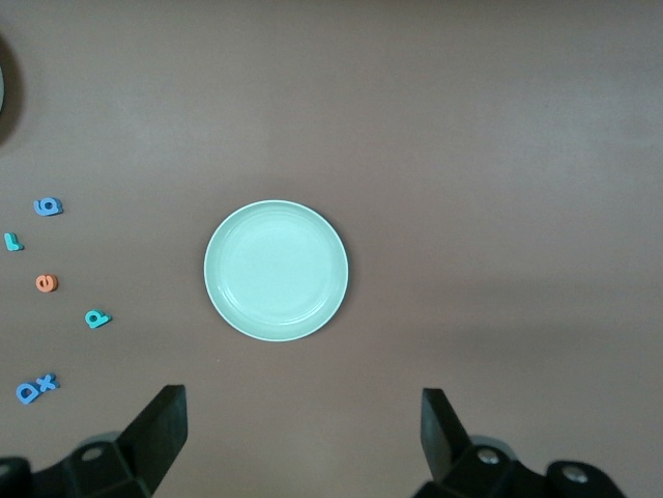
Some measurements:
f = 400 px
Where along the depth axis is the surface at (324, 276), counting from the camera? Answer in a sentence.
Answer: The camera is 57.1 centimetres from the surface at (324, 276).
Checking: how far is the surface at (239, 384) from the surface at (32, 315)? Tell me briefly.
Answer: Just about 32.7 centimetres.
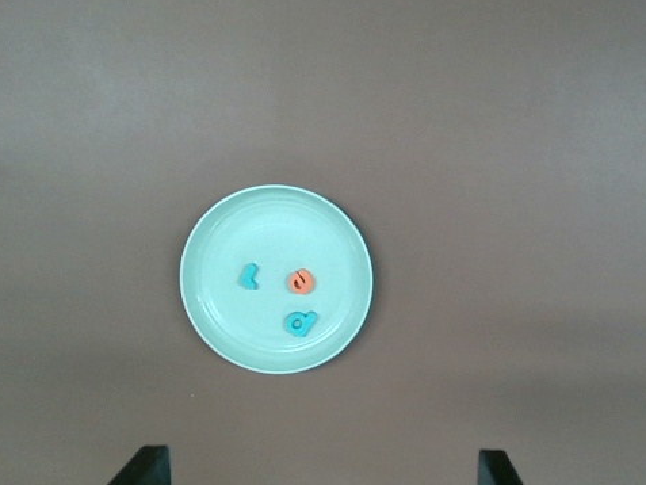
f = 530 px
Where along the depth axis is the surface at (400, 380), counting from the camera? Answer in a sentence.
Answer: The camera is 57.0 centimetres from the surface at (400, 380).
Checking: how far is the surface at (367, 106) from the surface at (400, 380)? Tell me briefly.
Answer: Just about 29.6 centimetres.
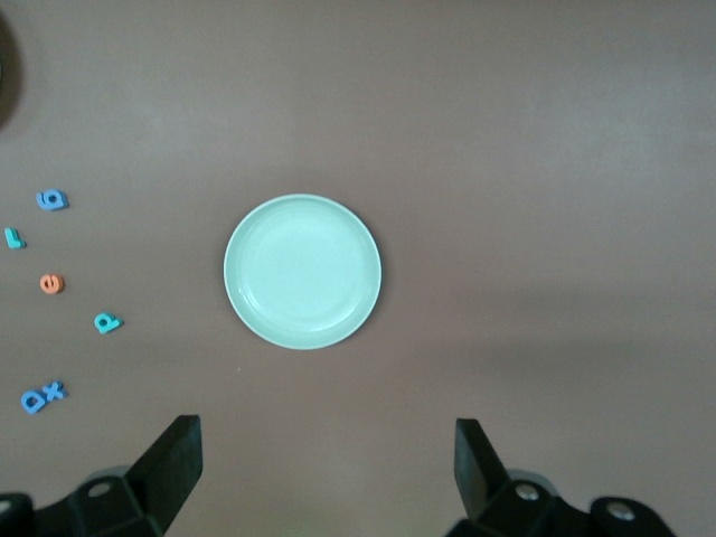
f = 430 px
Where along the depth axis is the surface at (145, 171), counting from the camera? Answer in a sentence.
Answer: The camera is 55.2 centimetres from the surface at (145, 171).
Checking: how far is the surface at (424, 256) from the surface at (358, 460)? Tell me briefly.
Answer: Just about 30.7 centimetres.
